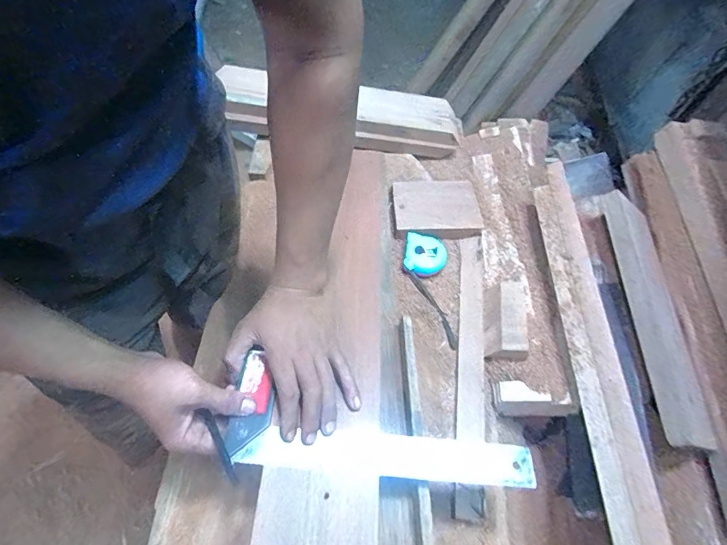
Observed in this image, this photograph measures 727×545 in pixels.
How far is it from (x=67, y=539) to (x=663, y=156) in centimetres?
148.6

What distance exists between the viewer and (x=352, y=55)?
1.051 ft

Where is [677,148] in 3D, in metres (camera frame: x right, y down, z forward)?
(0.537, -0.213, 0.748)

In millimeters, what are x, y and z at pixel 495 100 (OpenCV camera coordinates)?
(442, -581, 1441)

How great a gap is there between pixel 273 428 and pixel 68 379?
19.0cm

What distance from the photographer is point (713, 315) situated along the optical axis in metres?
0.660

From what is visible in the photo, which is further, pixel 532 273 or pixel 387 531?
pixel 532 273

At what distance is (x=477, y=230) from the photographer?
2.366 ft

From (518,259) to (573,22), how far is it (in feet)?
2.935

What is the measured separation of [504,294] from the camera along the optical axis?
2.047ft

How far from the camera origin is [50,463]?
101.4cm

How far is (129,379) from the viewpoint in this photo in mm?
372

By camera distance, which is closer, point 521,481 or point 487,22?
point 521,481

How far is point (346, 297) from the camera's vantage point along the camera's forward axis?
20.28 inches

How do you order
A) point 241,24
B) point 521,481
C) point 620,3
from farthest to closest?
point 620,3 > point 241,24 > point 521,481

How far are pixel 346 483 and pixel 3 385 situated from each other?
1.173 metres

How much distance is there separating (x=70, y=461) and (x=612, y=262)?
127.6 centimetres

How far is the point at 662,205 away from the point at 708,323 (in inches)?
8.16

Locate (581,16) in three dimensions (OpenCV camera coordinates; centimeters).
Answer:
(58.3, -68.8, 115.9)

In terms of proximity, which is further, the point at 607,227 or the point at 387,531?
the point at 607,227

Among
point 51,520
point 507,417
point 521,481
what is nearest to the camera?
point 521,481

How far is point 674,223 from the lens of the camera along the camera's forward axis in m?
0.723

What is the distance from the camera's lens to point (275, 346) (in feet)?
1.394
